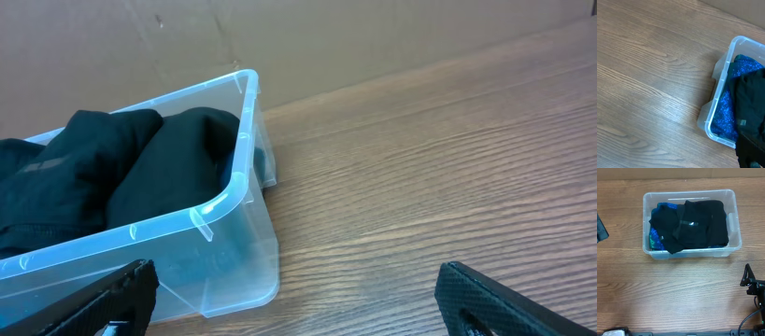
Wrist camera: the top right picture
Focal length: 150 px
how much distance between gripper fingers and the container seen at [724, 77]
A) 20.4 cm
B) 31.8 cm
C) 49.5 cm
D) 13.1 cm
B) 31.8 cm
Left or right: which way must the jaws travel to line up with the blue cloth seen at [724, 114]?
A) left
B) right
B) right
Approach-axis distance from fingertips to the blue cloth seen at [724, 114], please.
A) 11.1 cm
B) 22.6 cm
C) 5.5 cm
B) 22.6 cm
